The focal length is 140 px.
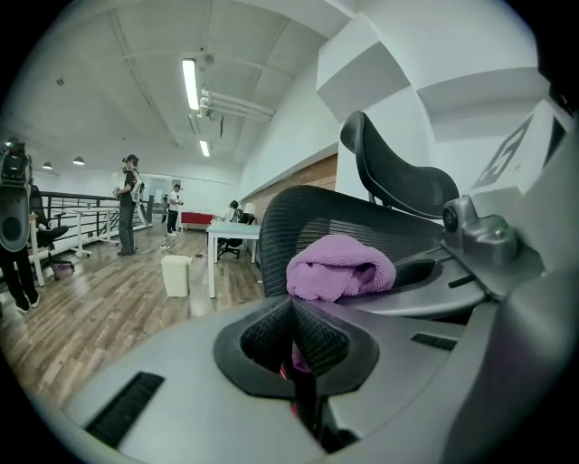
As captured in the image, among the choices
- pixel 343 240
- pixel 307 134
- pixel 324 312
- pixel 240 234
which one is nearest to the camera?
pixel 324 312

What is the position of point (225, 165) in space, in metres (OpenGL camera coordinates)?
(-2.262, 2.263, -4.310)

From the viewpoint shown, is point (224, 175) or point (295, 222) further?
point (224, 175)

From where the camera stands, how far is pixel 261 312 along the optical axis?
0.076m

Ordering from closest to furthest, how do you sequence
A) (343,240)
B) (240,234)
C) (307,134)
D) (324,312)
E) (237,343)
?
(237,343) → (324,312) → (343,240) → (307,134) → (240,234)

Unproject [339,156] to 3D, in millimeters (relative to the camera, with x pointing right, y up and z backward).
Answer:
(256, 370, -620)

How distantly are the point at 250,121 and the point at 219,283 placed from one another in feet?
10.696

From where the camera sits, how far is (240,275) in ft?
7.001

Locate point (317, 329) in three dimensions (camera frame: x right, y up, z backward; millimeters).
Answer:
(18, -62, -72)

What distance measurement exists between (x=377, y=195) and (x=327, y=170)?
92.7 centimetres

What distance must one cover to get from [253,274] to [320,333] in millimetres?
2387

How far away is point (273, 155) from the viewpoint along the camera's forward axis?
174.9 centimetres

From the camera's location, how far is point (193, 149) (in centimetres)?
377.1

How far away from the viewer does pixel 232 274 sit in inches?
83.51

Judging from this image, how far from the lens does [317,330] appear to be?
0.072m

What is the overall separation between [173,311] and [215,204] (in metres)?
4.169

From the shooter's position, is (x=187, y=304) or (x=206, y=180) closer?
(x=187, y=304)

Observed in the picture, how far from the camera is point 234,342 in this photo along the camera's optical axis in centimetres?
4.8

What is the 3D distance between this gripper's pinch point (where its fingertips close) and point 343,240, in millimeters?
59

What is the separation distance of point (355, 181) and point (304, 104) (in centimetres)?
122.1

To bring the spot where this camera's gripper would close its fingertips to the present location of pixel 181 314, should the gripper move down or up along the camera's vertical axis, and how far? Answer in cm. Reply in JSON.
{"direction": "down", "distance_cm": 79.6}

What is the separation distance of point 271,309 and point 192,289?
198.5cm

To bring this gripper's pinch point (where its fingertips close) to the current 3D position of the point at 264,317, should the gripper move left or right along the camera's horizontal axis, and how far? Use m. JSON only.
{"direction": "left", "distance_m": 0.022}

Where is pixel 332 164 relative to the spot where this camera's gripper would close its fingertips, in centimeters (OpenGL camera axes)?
(31.1, 53.2, -81.5)

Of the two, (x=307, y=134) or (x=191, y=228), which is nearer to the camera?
(x=307, y=134)

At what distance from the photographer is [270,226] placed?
12.9 cm

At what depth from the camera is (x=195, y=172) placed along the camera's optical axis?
4003 mm
